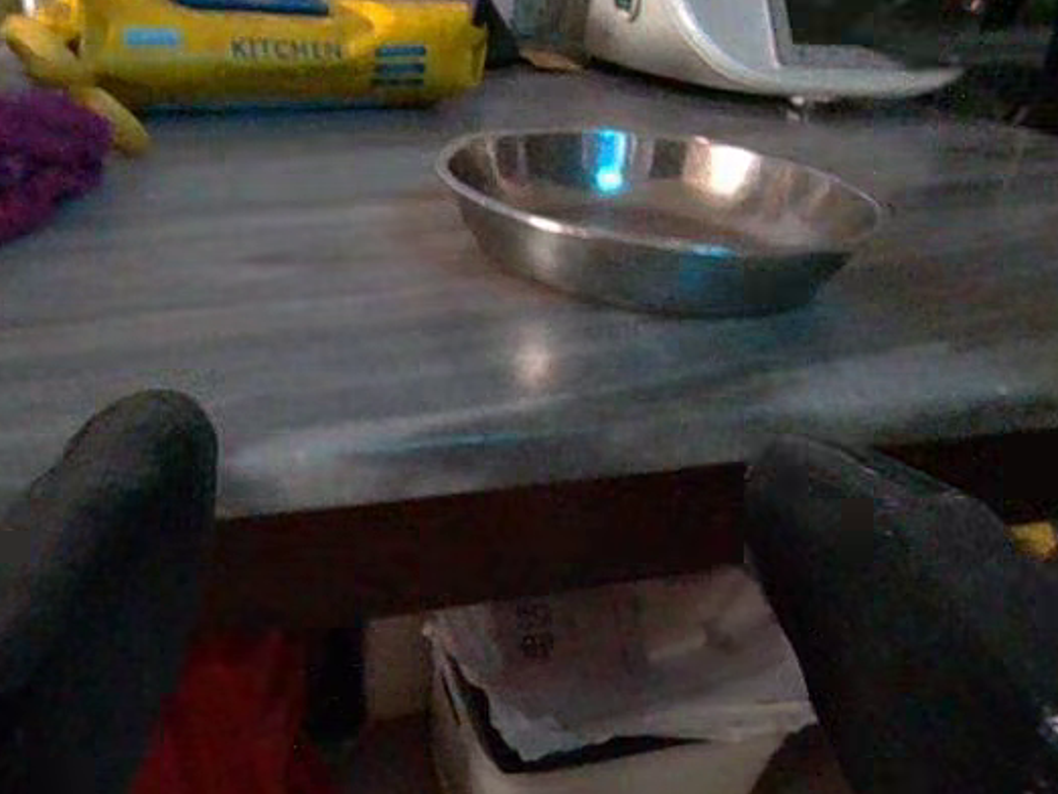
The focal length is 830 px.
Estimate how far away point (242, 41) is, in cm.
44.2
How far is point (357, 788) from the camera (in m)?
0.84
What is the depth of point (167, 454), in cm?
8.4
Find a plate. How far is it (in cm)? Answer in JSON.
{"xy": [651, 219], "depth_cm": 32.7}
